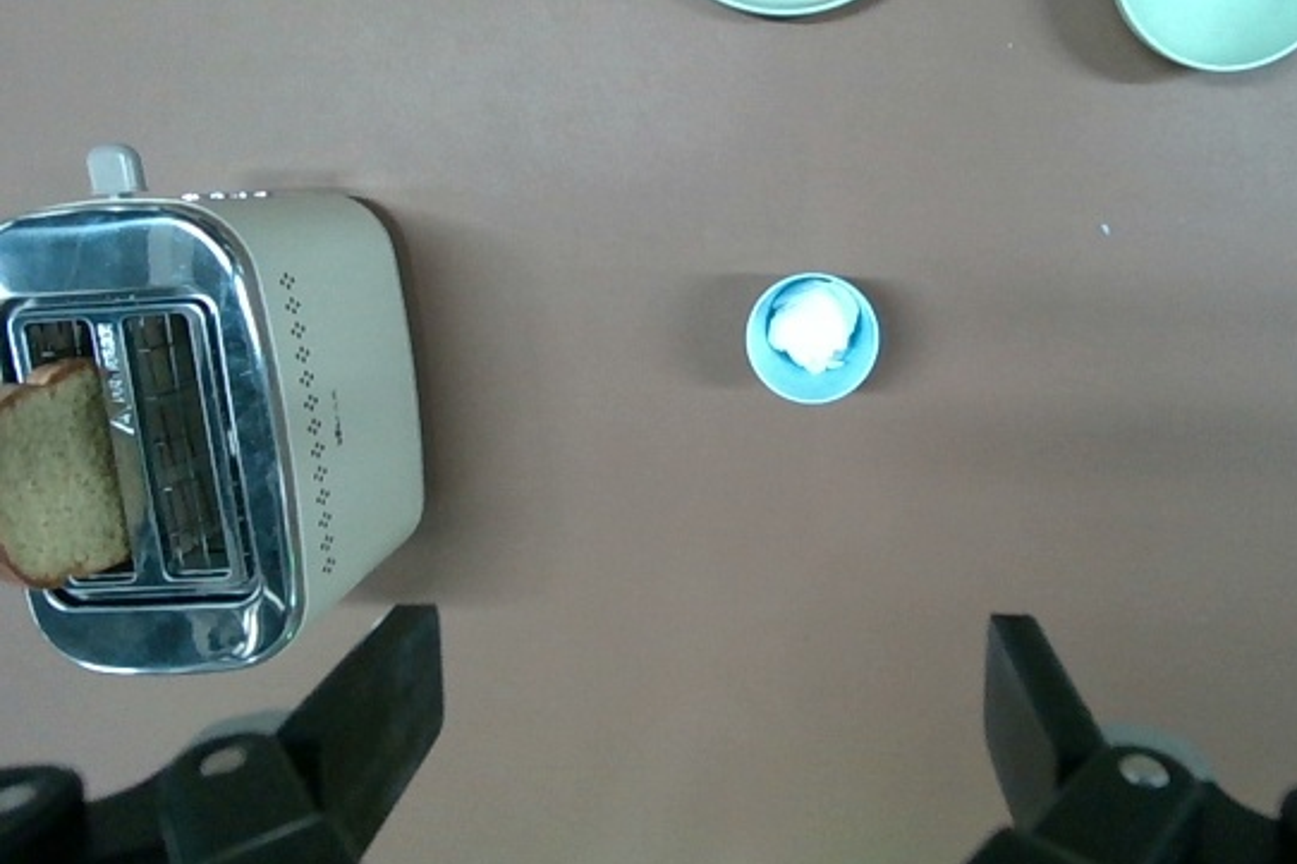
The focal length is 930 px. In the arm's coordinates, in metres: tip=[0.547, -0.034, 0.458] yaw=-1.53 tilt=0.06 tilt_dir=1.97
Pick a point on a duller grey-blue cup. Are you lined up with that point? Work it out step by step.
Duller grey-blue cup: pixel (814, 336)
Going straight down, the gripper lands at: (793, 341)
Gap right in the image ≈ 0.013 m
Gap up in the image ≈ 0.003 m
Image right, in the arm's axes = (cos(yaw), sin(yaw)) = (cos(-1.53), sin(-1.53)) = (0.041, -0.999)
Image up, in the arm's axes = (-sin(yaw), cos(yaw)) = (0.999, 0.041)
Move = gap right × image right + gap up × image up = 0.013 × (0.041, -0.999) + 0.003 × (0.999, 0.041) = (0.004, -0.013) m
New position = tip + move = (0.547, -0.034) + (0.004, -0.013) = (0.551, -0.047) m
Distance to move = √(0.004² + (-0.013)²) = 0.014 m
Lined up (within 0.02 m)? 0.014 < 0.02, so yes
